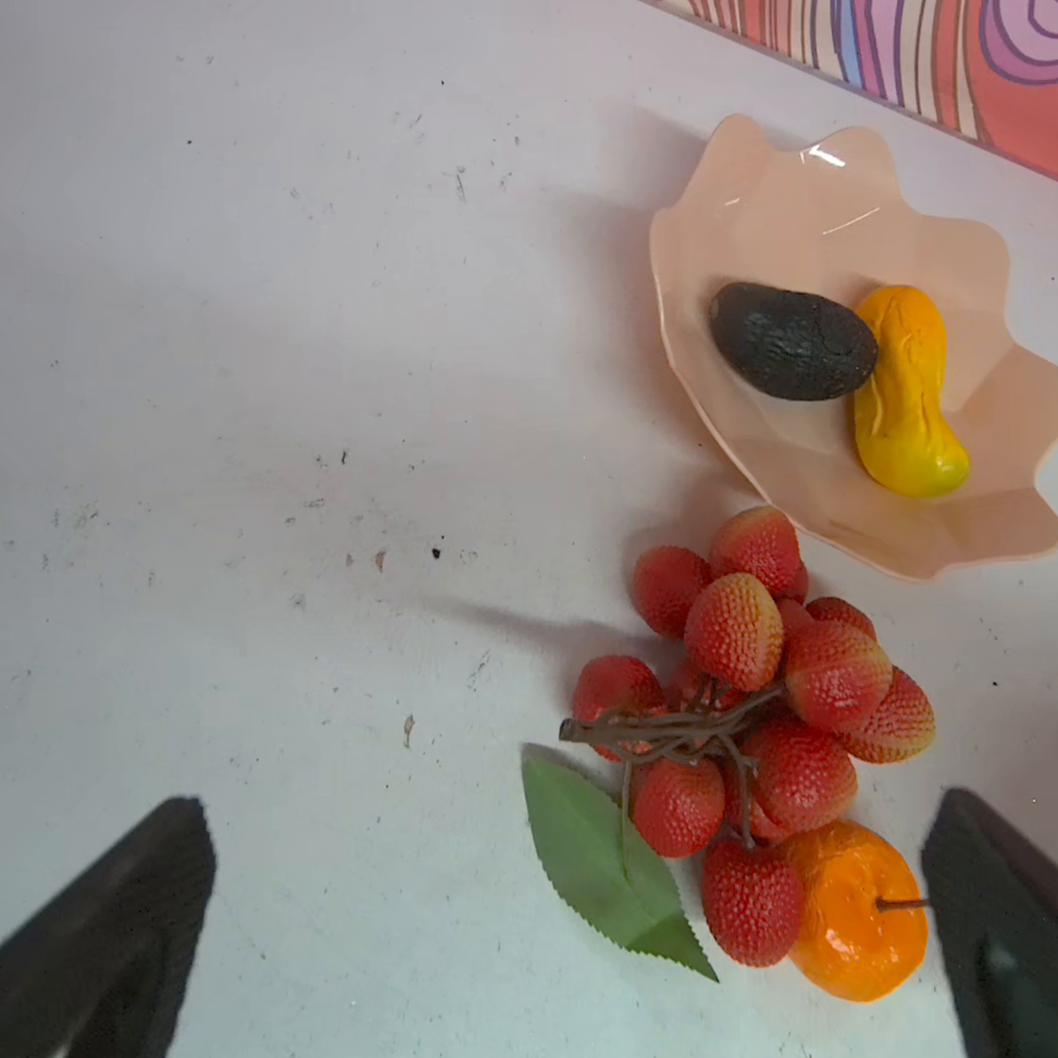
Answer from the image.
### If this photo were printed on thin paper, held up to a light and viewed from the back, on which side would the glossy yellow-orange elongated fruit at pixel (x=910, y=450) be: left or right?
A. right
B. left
B.

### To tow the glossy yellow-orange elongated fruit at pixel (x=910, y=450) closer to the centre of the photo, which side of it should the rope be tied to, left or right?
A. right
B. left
B.

